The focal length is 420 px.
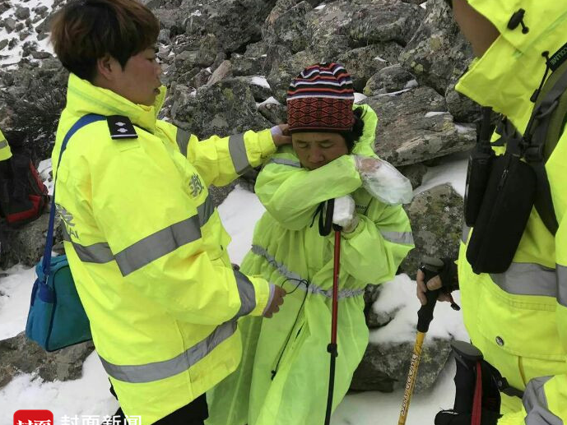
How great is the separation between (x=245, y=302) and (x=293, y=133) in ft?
2.89

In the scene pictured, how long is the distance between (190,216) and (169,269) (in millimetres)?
209

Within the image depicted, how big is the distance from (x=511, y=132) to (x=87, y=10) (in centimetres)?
149

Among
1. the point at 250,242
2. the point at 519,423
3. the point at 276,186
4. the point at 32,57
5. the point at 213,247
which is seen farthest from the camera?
the point at 32,57

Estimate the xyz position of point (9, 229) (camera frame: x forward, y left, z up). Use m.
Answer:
(5.22, 3.35, -0.21)

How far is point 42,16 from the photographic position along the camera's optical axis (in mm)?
20417

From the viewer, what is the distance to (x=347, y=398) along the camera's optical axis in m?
2.79

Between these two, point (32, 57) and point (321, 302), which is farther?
point (32, 57)

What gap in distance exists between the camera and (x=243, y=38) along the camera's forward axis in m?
8.55

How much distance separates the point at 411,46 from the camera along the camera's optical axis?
4.24 metres

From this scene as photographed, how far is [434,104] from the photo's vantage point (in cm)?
371

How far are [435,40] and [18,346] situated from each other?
15.1ft

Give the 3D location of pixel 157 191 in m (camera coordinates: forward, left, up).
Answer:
(1.48, 0.44, 0.07)

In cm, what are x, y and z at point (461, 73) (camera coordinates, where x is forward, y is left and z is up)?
(378, -161, 126)

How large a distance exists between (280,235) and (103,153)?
1.11 metres

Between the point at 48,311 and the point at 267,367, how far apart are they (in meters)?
1.12

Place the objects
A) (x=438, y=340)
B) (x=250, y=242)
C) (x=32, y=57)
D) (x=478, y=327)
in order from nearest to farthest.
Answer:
(x=478, y=327) → (x=438, y=340) → (x=250, y=242) → (x=32, y=57)

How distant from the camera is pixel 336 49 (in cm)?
549

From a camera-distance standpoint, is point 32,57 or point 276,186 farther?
point 32,57

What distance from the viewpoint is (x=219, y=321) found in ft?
5.46

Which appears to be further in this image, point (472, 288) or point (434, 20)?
point (434, 20)

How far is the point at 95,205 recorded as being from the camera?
57.8 inches

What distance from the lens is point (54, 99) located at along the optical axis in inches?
343
